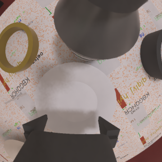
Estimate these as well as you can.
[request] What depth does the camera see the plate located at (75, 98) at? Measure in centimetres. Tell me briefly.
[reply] Around 17.0 cm.
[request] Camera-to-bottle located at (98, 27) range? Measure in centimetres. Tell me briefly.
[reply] About 4.0 cm from the camera.
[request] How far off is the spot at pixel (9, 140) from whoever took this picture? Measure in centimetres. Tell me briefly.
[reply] Roughly 17.8 cm from the viewpoint.
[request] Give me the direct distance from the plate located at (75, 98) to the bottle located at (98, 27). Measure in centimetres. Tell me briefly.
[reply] Straight line: 14.2 cm.
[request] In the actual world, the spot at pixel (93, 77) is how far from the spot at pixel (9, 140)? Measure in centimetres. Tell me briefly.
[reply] Straight line: 27.5 cm.
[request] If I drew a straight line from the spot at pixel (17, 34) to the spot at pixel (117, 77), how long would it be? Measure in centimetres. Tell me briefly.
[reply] It's about 21.1 cm.
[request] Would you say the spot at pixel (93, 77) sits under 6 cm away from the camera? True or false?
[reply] false
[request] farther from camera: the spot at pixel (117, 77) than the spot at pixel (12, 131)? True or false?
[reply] false
